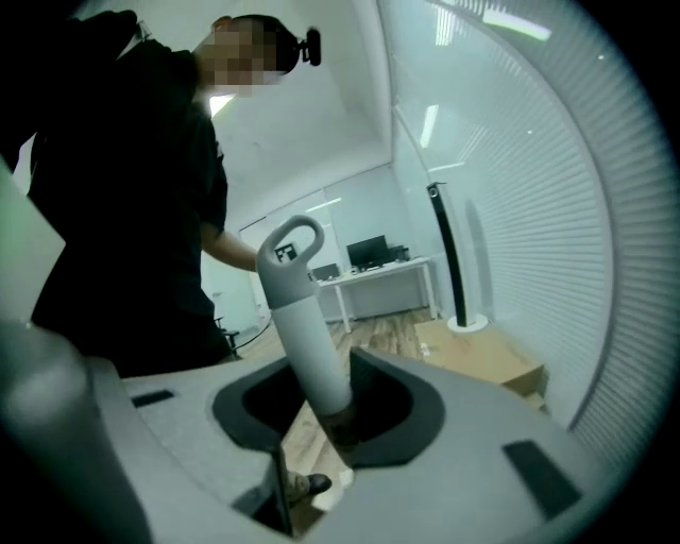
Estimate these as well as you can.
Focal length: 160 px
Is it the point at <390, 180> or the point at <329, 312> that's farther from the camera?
point at <329, 312>

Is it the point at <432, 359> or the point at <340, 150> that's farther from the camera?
point at <340, 150>

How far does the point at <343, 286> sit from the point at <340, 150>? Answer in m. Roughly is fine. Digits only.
2.3

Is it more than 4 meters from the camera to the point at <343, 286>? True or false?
false

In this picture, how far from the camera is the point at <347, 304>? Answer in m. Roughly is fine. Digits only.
2.5

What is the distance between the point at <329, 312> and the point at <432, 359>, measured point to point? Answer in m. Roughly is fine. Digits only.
2.1

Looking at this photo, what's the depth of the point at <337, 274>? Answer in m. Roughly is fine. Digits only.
2.5

